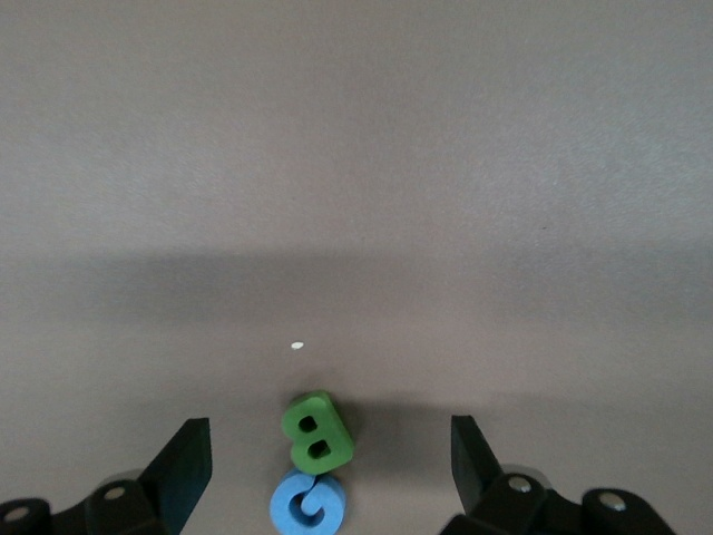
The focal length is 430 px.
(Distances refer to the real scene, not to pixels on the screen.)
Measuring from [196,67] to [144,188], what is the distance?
5.6cm

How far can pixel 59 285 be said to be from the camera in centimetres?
19.2

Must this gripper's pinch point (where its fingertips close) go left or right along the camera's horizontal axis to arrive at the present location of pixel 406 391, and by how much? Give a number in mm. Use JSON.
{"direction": "right", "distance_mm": 30}

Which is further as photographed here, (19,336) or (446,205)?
(19,336)

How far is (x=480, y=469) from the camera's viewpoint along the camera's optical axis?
0.377ft

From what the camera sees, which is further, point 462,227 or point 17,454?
point 17,454

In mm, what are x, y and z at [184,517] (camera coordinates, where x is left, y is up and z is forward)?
(52, -74, 127)

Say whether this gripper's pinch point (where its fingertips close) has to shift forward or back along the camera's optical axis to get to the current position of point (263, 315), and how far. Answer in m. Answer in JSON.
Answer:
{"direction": "forward", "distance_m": 0.020}

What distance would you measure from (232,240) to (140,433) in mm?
98

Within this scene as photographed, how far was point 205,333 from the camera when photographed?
0.187 meters

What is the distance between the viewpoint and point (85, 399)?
0.642ft

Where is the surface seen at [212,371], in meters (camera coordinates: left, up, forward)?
(0.064, -0.045, 0.188)

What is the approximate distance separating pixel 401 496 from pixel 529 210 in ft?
0.430

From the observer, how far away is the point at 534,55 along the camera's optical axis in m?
0.164

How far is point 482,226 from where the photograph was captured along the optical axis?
6.74 inches

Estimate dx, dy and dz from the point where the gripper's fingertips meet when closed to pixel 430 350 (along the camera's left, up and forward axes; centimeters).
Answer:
(-4.0, 2.6, 1.4)

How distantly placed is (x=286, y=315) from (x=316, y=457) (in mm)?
61

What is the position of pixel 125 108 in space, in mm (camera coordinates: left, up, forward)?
(100, 69, 183)

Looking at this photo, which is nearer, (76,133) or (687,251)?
(687,251)

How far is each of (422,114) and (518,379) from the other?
113 mm

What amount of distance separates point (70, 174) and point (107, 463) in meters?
0.132

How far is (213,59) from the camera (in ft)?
0.581

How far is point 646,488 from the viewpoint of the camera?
17.2 cm

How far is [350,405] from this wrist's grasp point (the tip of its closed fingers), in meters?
0.021

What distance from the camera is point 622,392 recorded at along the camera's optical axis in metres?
0.171
